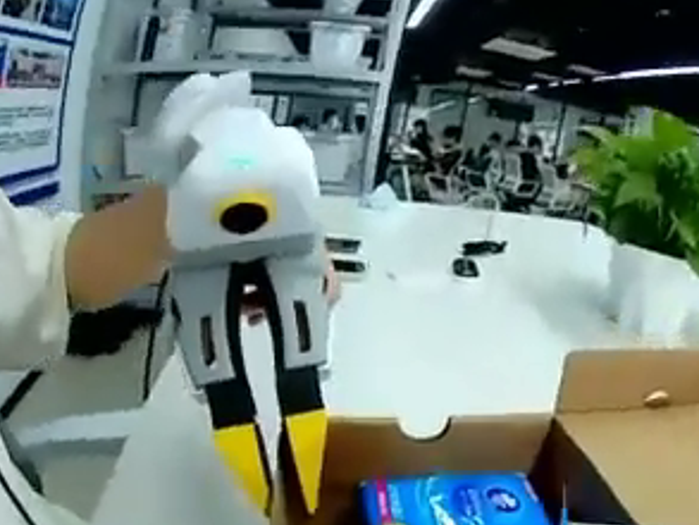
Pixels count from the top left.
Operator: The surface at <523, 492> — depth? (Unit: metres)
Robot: Around 0.237 m
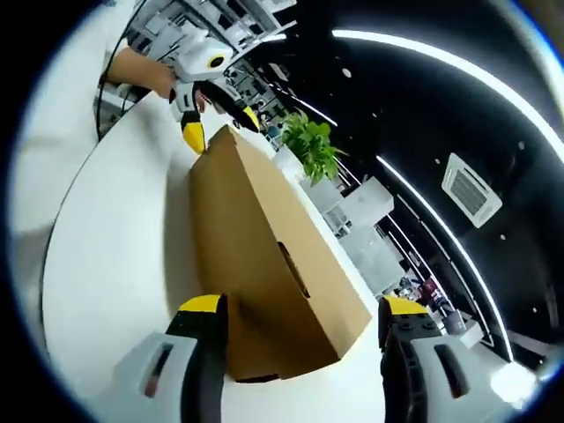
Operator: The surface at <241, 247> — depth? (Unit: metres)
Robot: Around 0.138 m
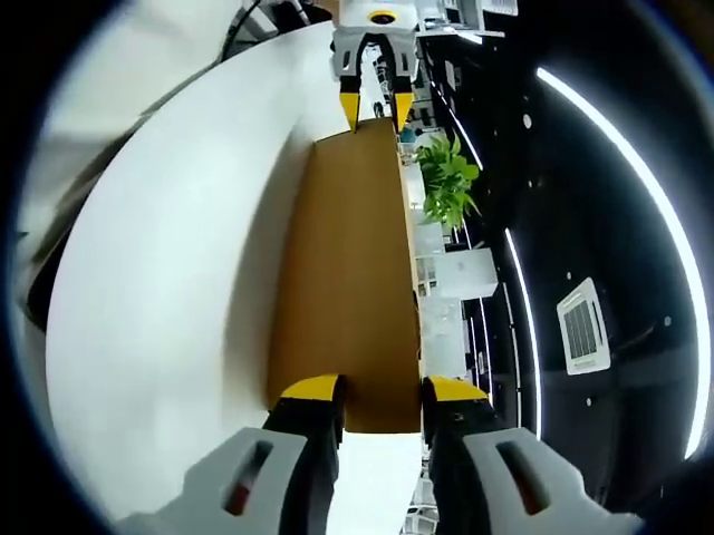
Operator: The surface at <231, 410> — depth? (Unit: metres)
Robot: Around 0.100 m
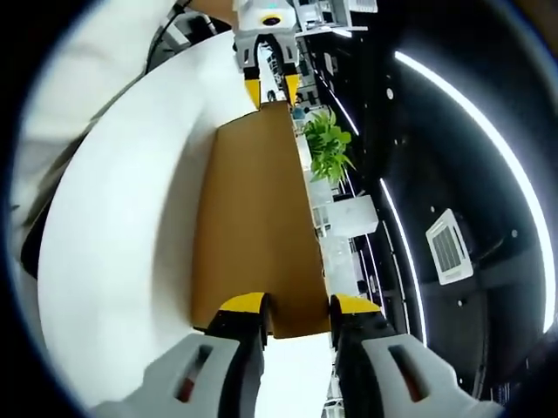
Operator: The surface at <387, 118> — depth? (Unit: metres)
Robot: Around 3.034 m
